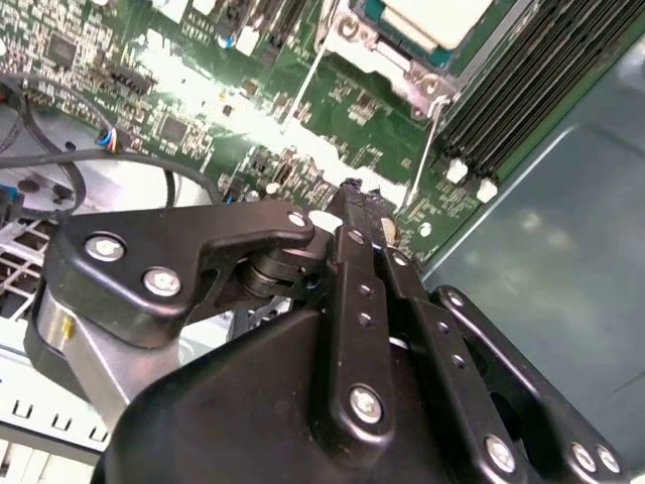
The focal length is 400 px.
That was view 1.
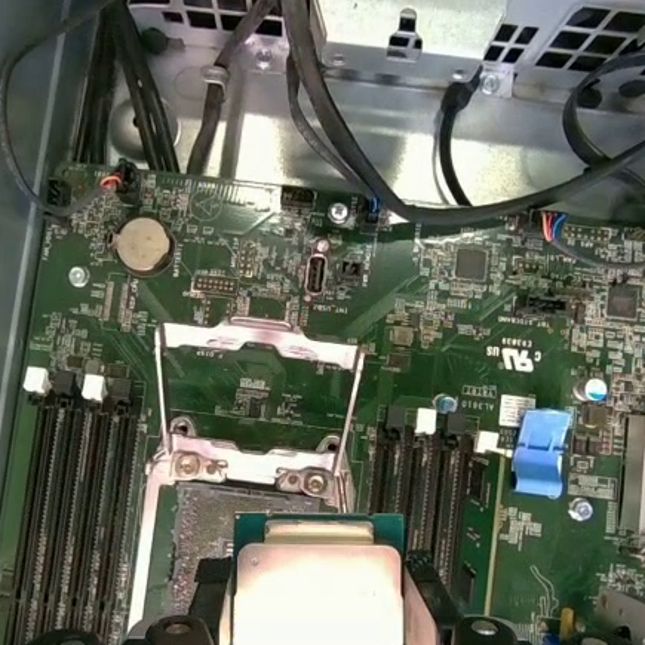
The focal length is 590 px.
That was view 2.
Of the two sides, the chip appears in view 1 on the left.
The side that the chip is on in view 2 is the right.
